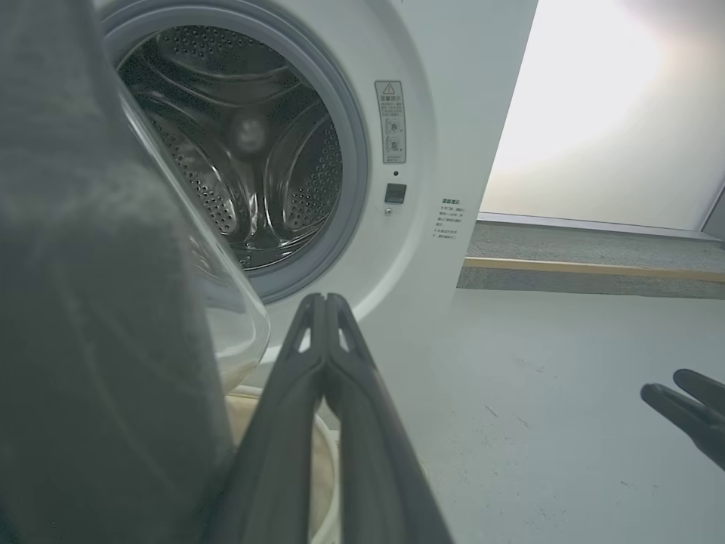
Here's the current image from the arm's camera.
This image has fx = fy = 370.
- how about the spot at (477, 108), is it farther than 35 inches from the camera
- Nope.
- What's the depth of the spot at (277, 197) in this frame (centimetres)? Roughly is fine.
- 76 centimetres.
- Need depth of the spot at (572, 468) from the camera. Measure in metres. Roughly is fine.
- 0.71 metres.
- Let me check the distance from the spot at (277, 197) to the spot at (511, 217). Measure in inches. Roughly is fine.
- 41 inches.
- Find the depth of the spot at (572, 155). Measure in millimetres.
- 1407 millimetres.
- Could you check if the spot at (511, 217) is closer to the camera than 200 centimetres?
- Yep.
